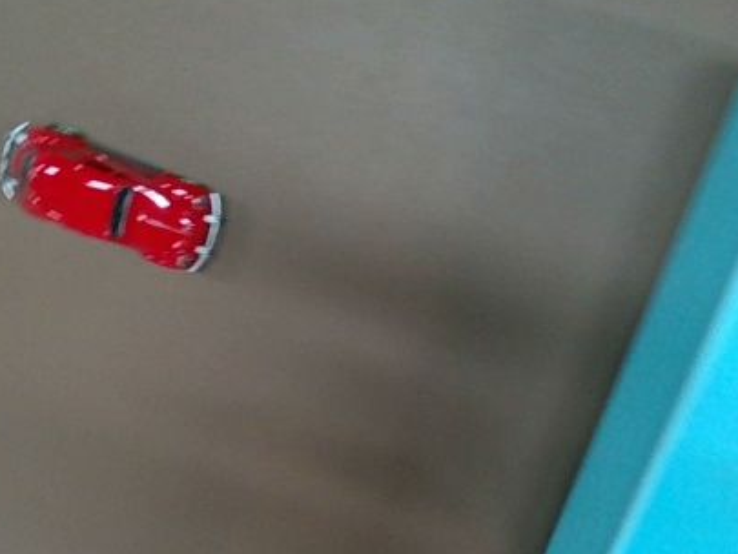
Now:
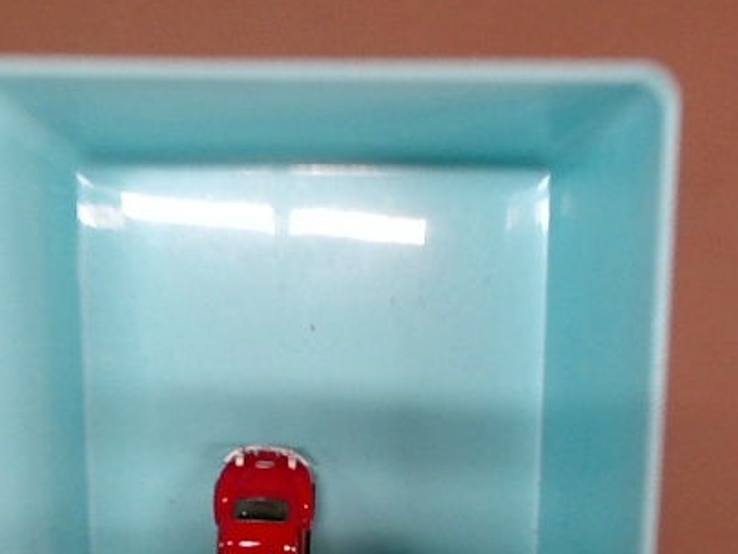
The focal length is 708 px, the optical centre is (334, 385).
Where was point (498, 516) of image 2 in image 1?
out of view
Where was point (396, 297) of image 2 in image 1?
out of view
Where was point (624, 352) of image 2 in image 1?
out of view
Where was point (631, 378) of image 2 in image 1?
out of view
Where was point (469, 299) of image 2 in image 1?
out of view
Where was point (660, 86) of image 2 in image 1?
out of view
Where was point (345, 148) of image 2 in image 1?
out of view
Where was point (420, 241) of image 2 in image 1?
out of view
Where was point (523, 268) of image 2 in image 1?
out of view
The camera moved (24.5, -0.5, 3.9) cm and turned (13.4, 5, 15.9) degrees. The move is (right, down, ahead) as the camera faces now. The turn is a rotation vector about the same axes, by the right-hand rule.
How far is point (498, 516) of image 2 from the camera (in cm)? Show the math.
Match in image 1: out of view, so can't triangulate
Estimated depth ≈ 34.6 cm
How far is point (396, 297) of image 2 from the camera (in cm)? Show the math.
Match in image 1: out of view, so can't triangulate
Estimated depth ≈ 33.4 cm
